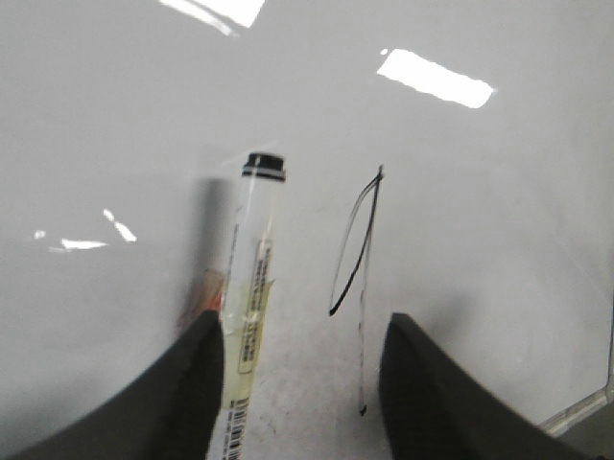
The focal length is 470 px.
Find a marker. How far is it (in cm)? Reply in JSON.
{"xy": [263, 176], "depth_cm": 15.3}
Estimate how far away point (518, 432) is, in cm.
7.1
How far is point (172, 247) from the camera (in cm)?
17.6
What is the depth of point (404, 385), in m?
0.097
